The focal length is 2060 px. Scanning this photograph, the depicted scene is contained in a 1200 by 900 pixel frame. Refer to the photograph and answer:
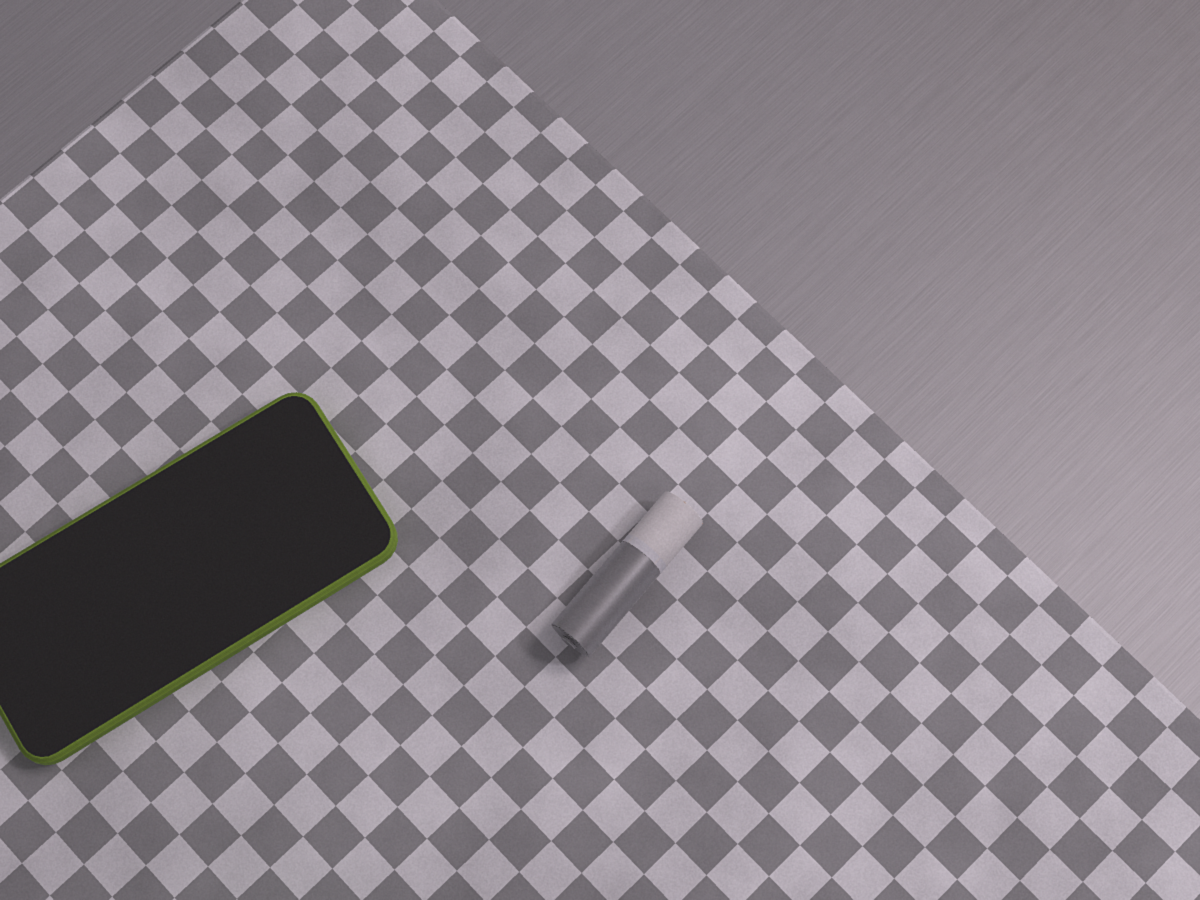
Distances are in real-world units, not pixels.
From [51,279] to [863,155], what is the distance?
1009 mm

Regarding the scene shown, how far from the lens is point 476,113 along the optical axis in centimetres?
81.4

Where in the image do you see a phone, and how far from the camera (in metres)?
(181, 575), 0.752 metres

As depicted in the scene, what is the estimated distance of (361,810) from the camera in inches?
28.91

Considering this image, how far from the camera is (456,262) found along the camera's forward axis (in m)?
0.796

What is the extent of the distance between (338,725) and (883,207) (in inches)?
40.69

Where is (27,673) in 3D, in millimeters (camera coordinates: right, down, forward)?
(-206, 81, 742)

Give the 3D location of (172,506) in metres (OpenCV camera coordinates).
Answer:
(-0.158, 0.021, 0.760)

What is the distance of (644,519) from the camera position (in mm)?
750

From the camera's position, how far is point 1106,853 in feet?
2.387

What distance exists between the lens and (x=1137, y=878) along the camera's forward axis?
2.378ft

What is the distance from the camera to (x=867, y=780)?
736 mm

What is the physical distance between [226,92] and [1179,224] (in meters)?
1.055

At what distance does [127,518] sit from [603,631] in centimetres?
18.1

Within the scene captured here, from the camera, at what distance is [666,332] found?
78.6 cm
